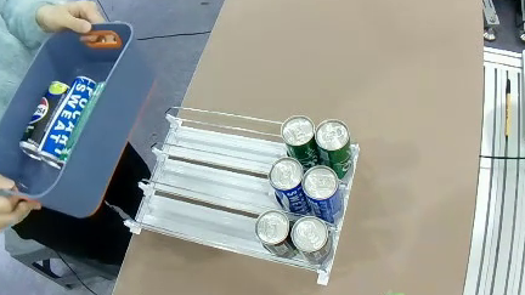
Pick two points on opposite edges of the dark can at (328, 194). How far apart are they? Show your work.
Actual size ≈ 4.6 cm
Opposite edges: (308, 199), (340, 192)
Size in pixels = √((340 − 308)² + (199 − 192)²) = 33 px
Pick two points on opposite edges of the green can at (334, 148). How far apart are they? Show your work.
Actual size ≈ 4.5 cm
Opposite edges: (320, 153), (349, 145)
Size in pixels = √((349 − 320)² + (153 − 145)²) = 30 px
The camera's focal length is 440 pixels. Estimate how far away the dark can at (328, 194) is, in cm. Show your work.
Depth = focal length × actual size / size in pixels = 440 × 4.6 / 33 = 61.3 cm
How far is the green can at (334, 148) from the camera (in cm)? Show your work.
Depth = focal length × actual size / size in pixels = 440 × 4.5 / 30 = 66.0 cm
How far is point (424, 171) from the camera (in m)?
0.73
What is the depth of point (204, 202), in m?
0.79
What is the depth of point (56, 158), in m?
0.63
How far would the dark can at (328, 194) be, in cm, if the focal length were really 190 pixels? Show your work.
Depth = focal length × actual size / size in pixels = 190 × 4.6 / 33 = 26.5 cm
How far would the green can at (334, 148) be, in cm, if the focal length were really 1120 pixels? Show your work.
Depth = focal length × actual size / size in pixels = 1120 × 4.5 / 30 = 168.0 cm
